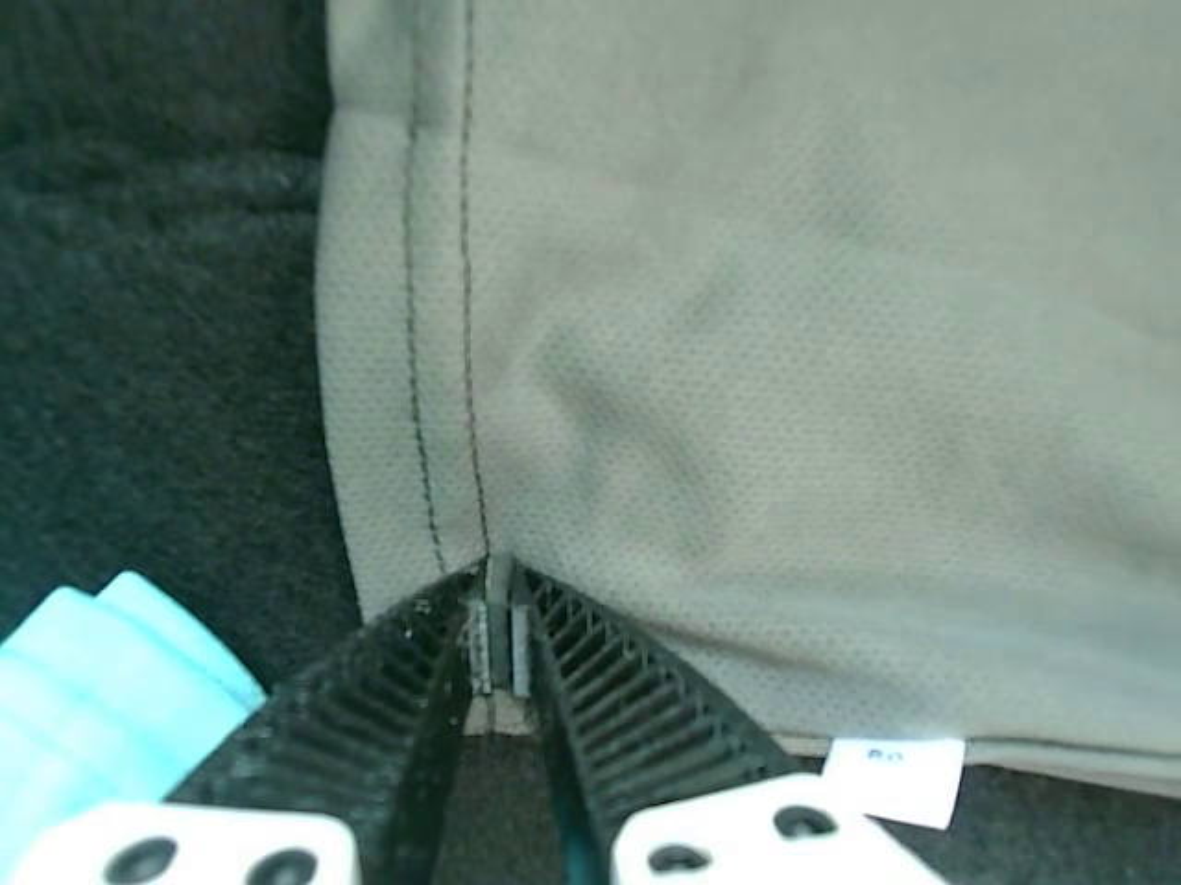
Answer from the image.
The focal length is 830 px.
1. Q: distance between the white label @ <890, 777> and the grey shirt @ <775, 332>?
8.4 cm
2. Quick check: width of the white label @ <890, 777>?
Probably around 1.4 cm.
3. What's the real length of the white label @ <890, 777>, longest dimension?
2.4 cm.
